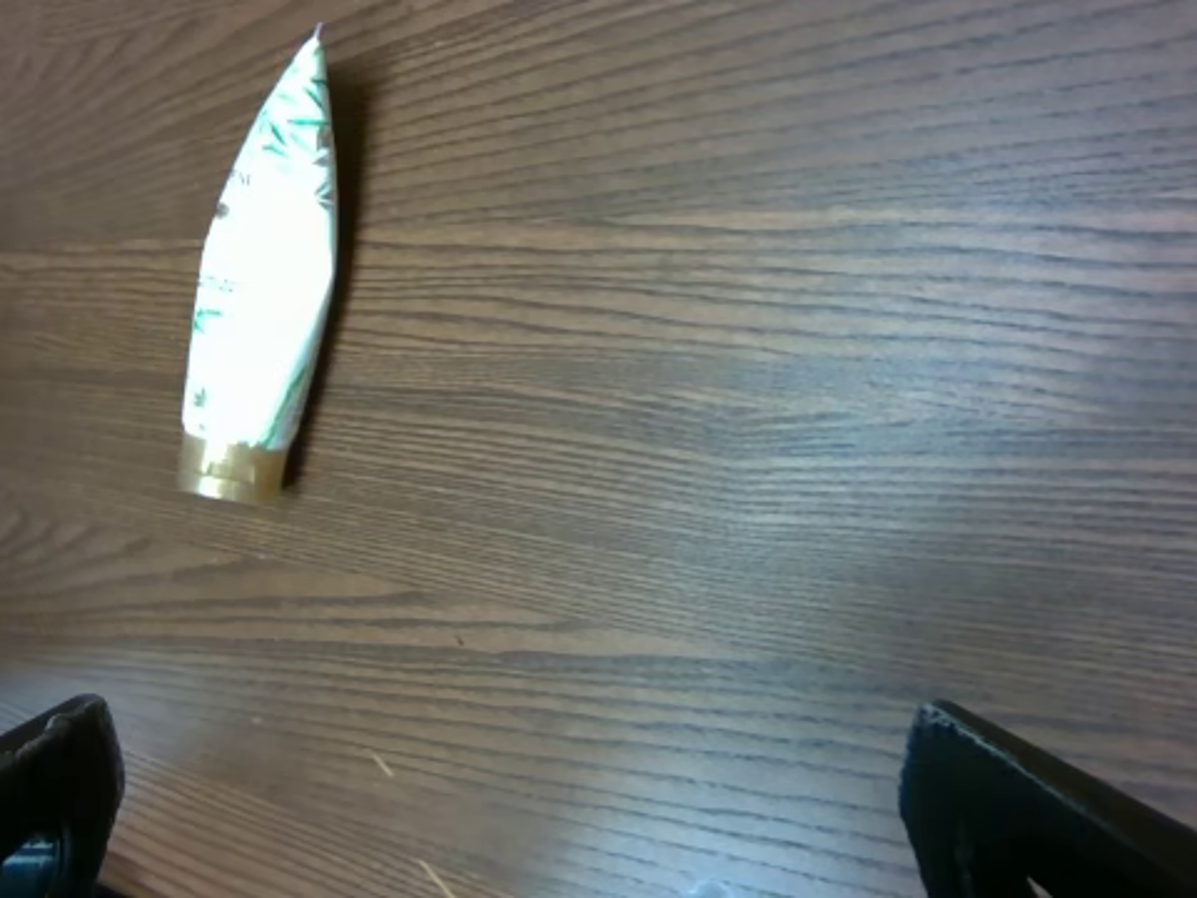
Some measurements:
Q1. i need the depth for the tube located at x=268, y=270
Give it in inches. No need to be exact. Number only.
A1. 14

